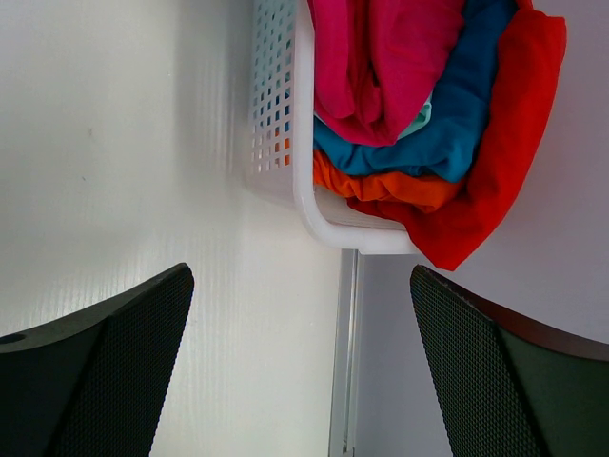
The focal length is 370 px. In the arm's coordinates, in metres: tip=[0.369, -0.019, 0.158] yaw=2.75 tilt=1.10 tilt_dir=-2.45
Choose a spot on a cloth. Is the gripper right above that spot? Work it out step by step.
Cloth: at (382, 49)
Going straight down, the gripper lands at: (161, 258)
Error right in the image ≈ 0.084 m
Error up in the image ≈ 0.129 m
Image right, in the arm's axes = (cos(yaw), sin(yaw)) = (cos(2.75), sin(2.75)) = (-0.924, 0.382)
Image up, in the arm's axes = (-sin(yaw), cos(yaw)) = (-0.382, -0.924)
Move = error right * image right + error up * image up = 0.084 * (-0.924, 0.382) + 0.129 * (-0.382, -0.924) = (-0.127, -0.087) m
Goal = tip + move = (0.369, -0.019) + (-0.127, -0.087) = (0.242, -0.106) m
Distance to move = sqrt((-0.127)^2 + (-0.087)^2) = 0.154 m
Lined up (within 0.02 m)? 0.154 >= 0.02, so no
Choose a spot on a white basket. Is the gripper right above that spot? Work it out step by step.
White basket: at (280, 159)
Going straight down, the gripper lands at: (161, 258)
Error right in the image ≈ 0.047 m
Error up in the image ≈ 0.064 m
Image right, in the arm's axes = (cos(yaw), sin(yaw)) = (cos(2.75), sin(2.75)) = (-0.924, 0.382)
Image up, in the arm's axes = (-sin(yaw), cos(yaw)) = (-0.382, -0.924)
Move = error right * image right + error up * image up = 0.047 * (-0.924, 0.382) + 0.064 * (-0.382, -0.924) = (-0.068, -0.041) m
Goal = tip + move = (0.369, -0.019) + (-0.068, -0.041) = (0.301, -0.060) m
Distance to move = sqrt((-0.068)^2 + (-0.041)^2) = 0.079 m
Lined up (within 0.02 m)? 0.079 >= 0.02, so no
